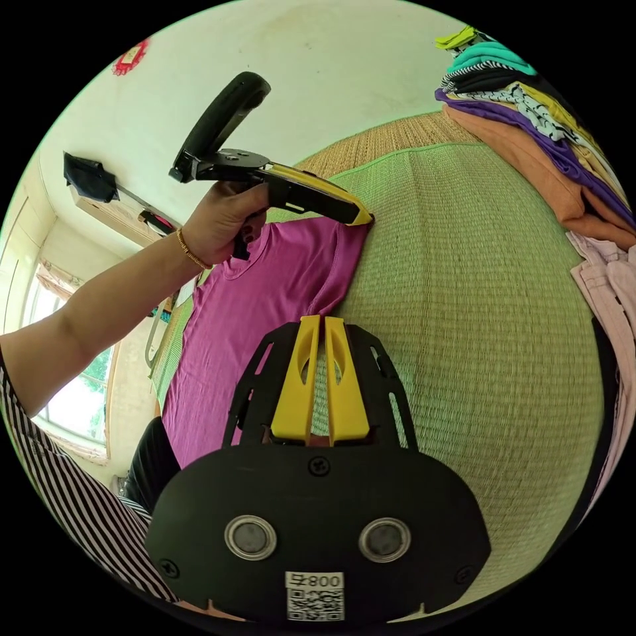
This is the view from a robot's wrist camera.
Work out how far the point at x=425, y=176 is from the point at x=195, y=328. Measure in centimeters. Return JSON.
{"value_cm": 71.4}
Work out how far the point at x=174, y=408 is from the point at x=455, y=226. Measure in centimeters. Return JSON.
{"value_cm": 79.5}
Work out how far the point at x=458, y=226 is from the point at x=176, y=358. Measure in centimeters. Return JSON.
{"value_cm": 91.5}
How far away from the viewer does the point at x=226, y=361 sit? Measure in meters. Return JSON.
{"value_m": 0.341}
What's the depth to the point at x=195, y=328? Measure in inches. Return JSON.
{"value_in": 21.2}
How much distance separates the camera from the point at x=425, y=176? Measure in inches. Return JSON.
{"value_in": 8.4}
